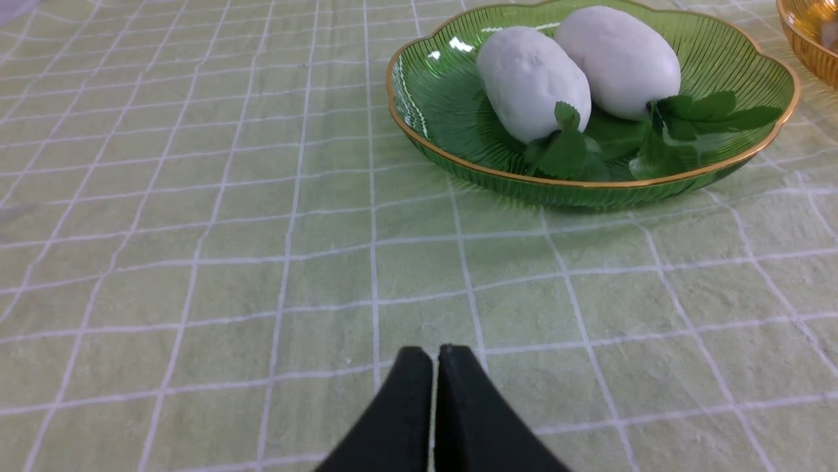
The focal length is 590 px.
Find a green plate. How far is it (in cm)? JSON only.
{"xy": [440, 109], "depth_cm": 40.7}
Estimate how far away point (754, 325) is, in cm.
26.7
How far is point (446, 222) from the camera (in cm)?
33.3
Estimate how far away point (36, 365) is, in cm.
27.9
